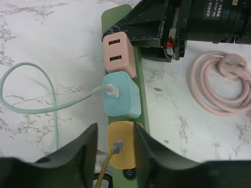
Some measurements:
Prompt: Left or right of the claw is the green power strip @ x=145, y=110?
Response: Right

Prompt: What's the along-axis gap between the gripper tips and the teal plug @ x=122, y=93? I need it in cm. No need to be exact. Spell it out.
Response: Three centimetres

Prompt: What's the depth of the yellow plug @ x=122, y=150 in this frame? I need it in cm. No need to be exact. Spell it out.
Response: Fifteen centimetres

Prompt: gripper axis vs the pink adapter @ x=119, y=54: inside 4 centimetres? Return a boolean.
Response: True

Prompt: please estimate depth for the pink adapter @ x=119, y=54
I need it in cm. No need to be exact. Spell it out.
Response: Seventeen centimetres

